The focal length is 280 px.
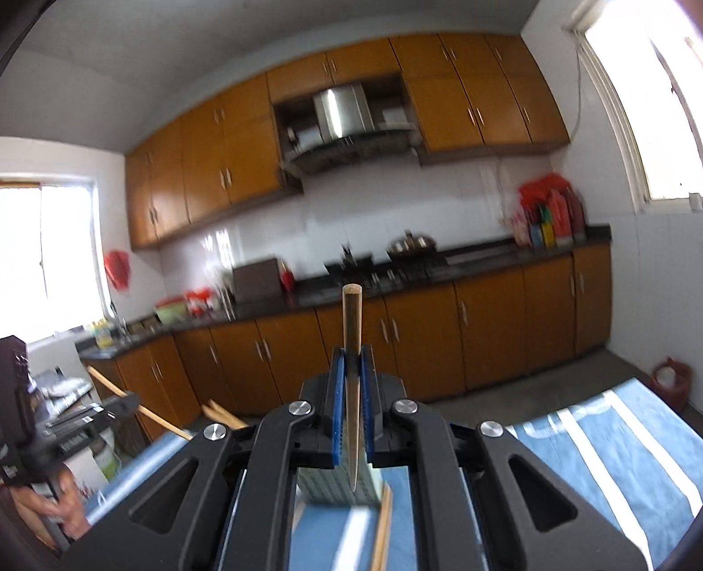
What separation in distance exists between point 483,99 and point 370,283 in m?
1.453

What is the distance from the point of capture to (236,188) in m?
1.691

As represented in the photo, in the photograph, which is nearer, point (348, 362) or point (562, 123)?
point (348, 362)

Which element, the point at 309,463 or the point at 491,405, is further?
the point at 491,405

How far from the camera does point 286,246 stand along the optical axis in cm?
209.9

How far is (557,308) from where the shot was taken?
1.310 m

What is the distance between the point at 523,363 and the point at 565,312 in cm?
41.2

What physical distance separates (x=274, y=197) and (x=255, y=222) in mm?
345

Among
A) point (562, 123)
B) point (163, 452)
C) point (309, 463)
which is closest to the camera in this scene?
point (309, 463)

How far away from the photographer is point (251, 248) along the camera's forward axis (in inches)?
84.56

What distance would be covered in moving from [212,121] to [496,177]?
2.211m

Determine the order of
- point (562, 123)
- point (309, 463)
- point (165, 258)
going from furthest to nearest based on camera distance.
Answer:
point (165, 258) → point (562, 123) → point (309, 463)

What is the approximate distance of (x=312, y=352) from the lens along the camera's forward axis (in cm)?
156.8

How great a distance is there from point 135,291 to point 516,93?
344.5 cm

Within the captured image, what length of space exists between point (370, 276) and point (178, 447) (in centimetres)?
140.6

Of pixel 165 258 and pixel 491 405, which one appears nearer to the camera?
pixel 491 405

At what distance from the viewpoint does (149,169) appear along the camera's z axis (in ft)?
5.834

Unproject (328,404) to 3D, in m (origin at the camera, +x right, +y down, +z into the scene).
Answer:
(-0.007, 0.038, 0.083)

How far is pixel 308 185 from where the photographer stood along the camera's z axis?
78.88 inches

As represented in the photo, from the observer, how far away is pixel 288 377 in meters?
1.625

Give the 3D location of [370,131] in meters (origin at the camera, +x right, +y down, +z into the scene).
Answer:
(0.109, -0.894, 1.430)

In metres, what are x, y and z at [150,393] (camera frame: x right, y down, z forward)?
(-1.339, 0.723, 1.369)

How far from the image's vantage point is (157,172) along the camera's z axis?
177.0 centimetres
